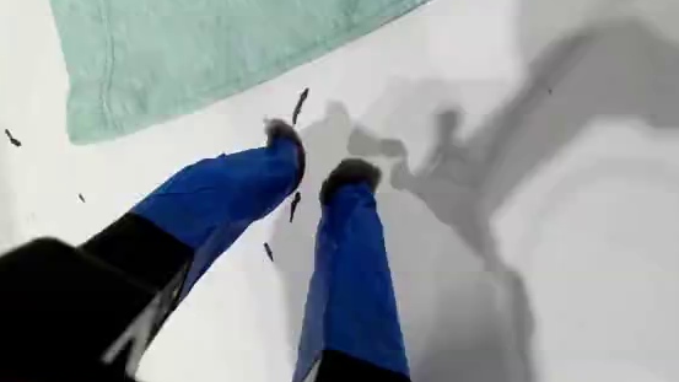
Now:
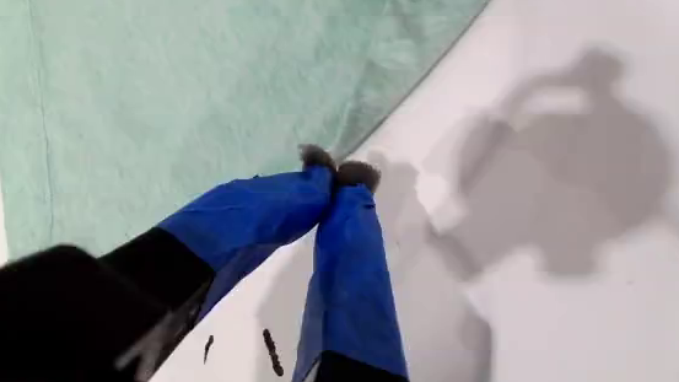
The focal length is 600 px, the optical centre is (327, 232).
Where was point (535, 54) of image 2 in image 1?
out of view
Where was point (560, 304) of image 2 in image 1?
out of view
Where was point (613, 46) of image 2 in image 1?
out of view
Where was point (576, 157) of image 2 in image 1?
out of view
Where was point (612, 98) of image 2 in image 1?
out of view
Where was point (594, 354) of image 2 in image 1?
out of view
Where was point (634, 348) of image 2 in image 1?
out of view
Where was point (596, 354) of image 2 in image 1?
out of view
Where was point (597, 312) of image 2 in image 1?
out of view
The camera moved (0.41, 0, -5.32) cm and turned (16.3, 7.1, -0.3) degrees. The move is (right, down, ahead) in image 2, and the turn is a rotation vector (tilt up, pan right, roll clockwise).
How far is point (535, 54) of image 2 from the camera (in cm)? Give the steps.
Same point in image 1: out of view, so can't triangulate
Estimated depth ≈ 19.7 cm
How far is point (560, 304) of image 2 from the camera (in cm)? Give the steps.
Same point in image 1: out of view, so can't triangulate
Estimated depth ≈ 19.1 cm
